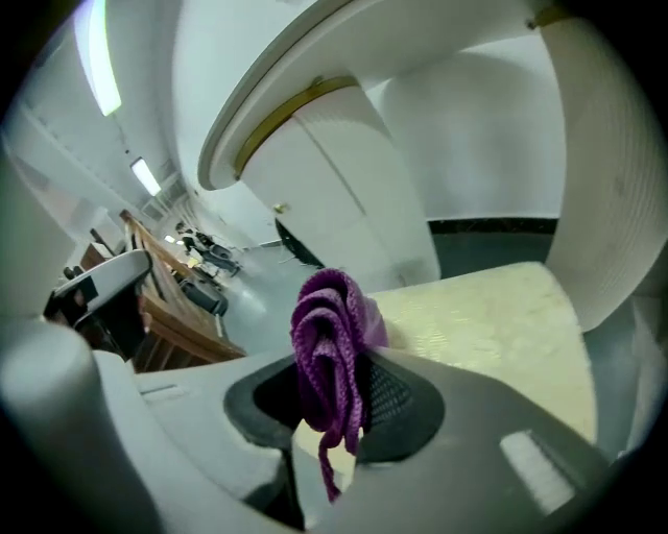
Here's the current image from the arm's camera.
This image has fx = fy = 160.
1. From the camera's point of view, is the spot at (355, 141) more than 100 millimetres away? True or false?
true
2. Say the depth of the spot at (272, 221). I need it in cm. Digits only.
175.1
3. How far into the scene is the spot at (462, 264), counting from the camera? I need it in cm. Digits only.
57.3
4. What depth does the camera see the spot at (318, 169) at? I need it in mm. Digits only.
251
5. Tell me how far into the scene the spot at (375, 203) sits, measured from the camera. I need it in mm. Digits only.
308
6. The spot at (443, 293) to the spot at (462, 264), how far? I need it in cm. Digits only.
59.0
